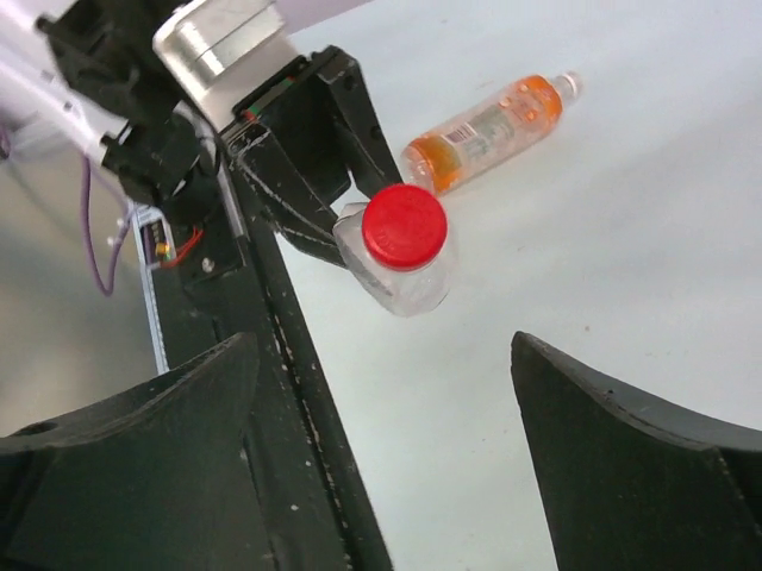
For the bottle at pixel (x=508, y=121) to be deleted by the crop, which half of the frame should be trimmed off, left or right? Answer in JSON. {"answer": "right"}
If this photo were turned upside down, which would then appear higher in it: the bottle at pixel (x=508, y=121) or the red cap at pixel (x=403, y=219)? Answer in JSON. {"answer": "the red cap"}
